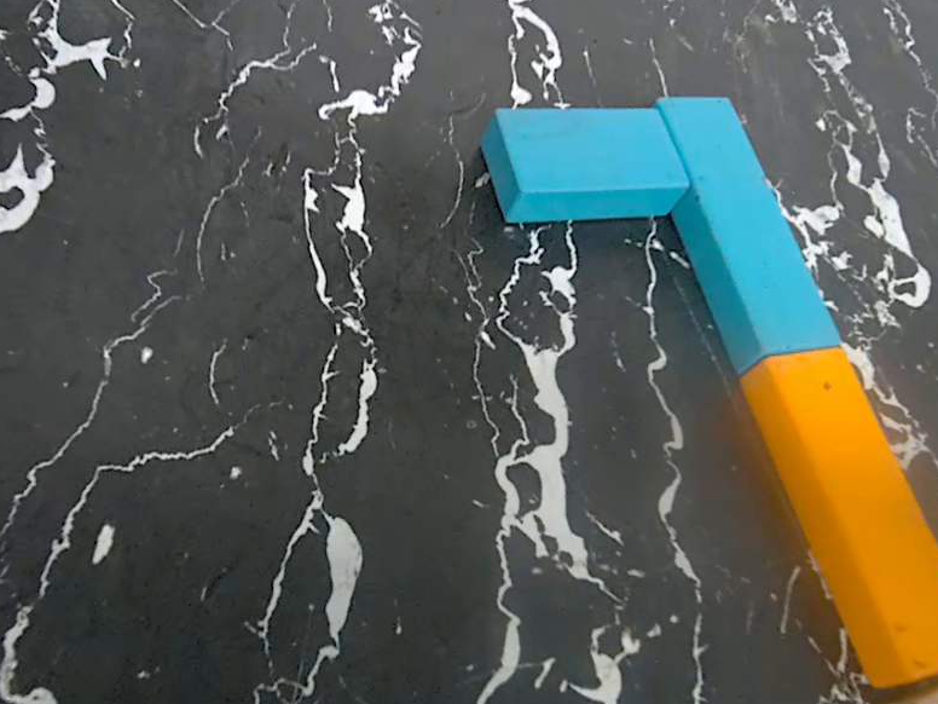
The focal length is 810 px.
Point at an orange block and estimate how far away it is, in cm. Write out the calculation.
Pixel: (892, 584)
Endpoints: (807, 537), (912, 491)
Span in pixels = √((912 - 807)² + (537 - 491)²) = 115 px
Actual span ≈ 3.1 cm
Depth = focal length × actual span / span in pixels = 810 × 3.1 / 115 = 21.8 cm
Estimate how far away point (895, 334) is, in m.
0.266
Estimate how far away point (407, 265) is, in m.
0.232
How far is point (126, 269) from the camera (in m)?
0.210
